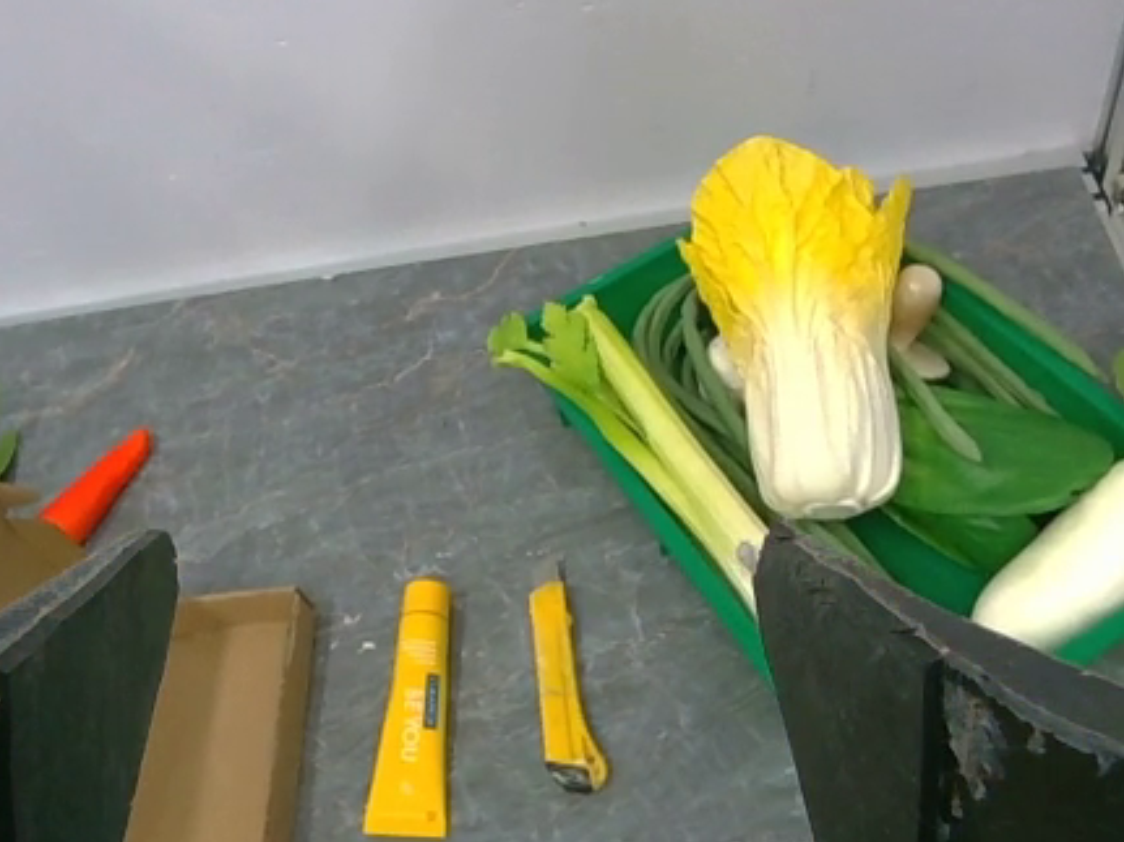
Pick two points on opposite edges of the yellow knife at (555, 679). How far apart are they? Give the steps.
Actual size ≈ 12.5 cm
Edge pixels: (534, 587), (582, 790)
Apparent size = √((582 - 534)² + (790 - 587)²) = 209 px
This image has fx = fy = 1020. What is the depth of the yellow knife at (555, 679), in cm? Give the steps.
Distance = focal length · actual size / apparent size = 1020 · 12.5 / 209 = 61.0 cm
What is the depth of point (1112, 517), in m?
0.49
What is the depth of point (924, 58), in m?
0.72
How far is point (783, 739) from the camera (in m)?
0.55
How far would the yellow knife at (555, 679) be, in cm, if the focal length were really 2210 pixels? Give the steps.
Distance = focal length · actual size / apparent size = 2210 · 12.5 / 209 = 132.2 cm
